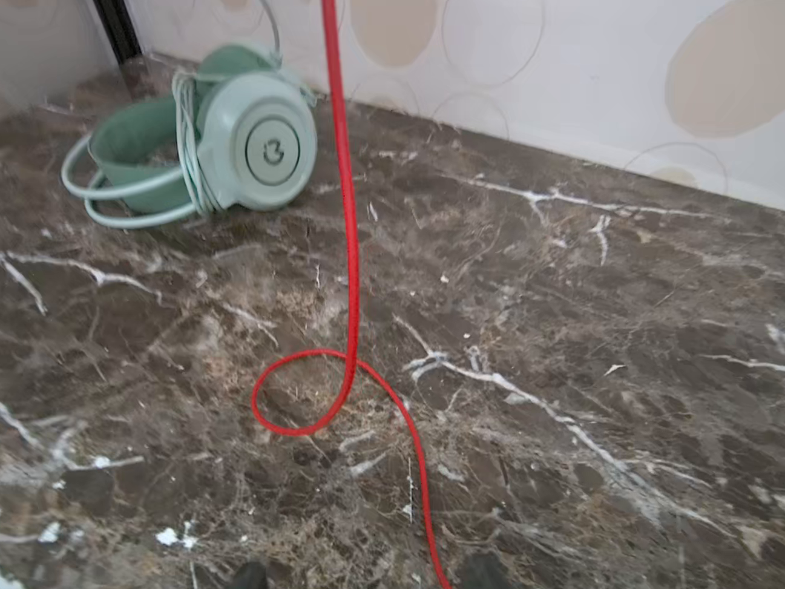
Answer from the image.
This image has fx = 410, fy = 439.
Q1. Quick one: in the image, is the marble at (x=663, y=361) right of the mint-green headset at (x=235, y=116) or left of it?
A1. right

Q2. Would a 5.3 inches advance of the gripper push its fingertips past the spot where they're even with the marble at (x=663, y=361)? Return a boolean.
A2. False

Q3. On the screen, to get to the mint-green headset at (x=235, y=116), which vertical direction does the marble at (x=663, y=361) need to take?
A3. up

